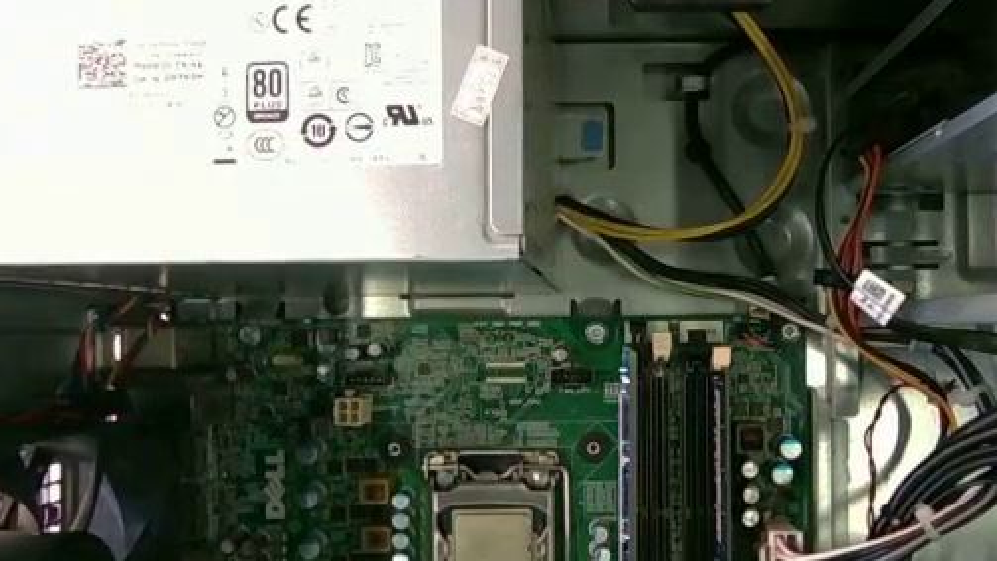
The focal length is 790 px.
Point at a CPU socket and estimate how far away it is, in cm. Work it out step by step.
Pixel: (492, 496)
Opposite edges: (435, 541), (555, 541)
Span in pixels = 555 - 435 = 120 px
Physical span ~ 4.4 cm
Depth = focal length * physical span / span in pixels = 790 * 4.4 / 120 = 29.0 cm
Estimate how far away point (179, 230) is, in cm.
15.7
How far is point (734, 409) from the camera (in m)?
0.293
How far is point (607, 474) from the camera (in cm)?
29.5
